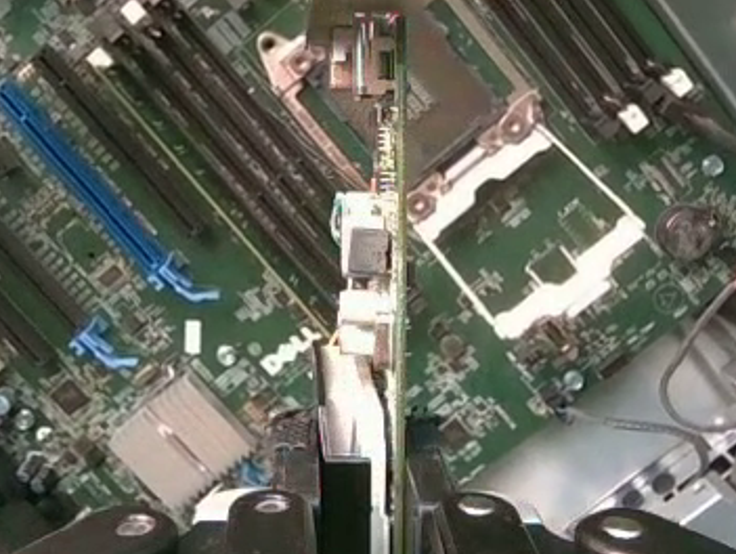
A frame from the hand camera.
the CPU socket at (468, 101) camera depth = 12.4 in
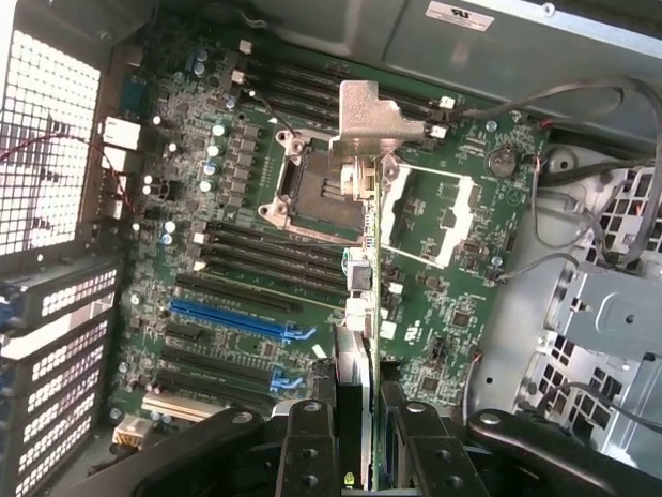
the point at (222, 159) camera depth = 12.3 in
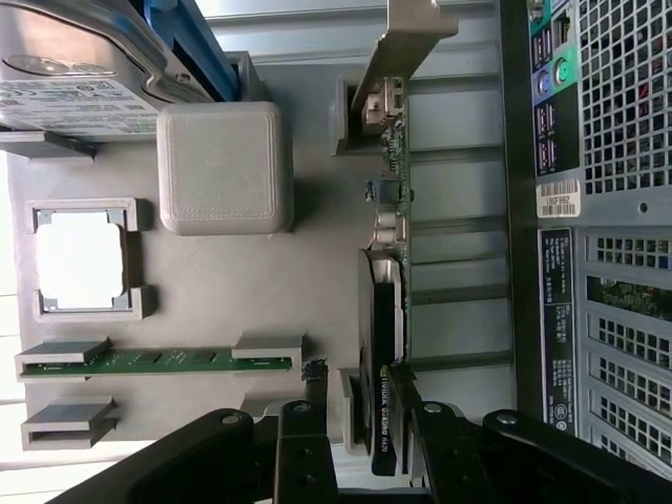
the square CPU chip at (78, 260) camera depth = 8.4 in
